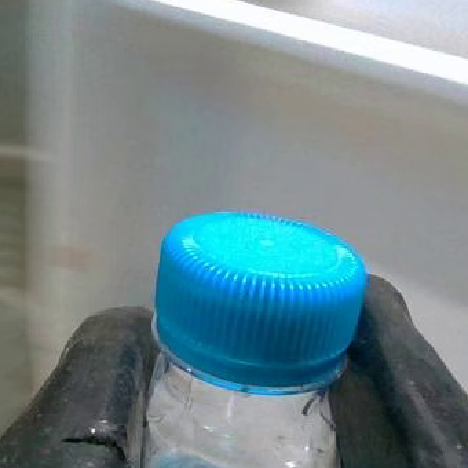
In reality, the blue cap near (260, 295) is 28 millimeters wide.
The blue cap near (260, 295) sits 67 millimeters from the camera.
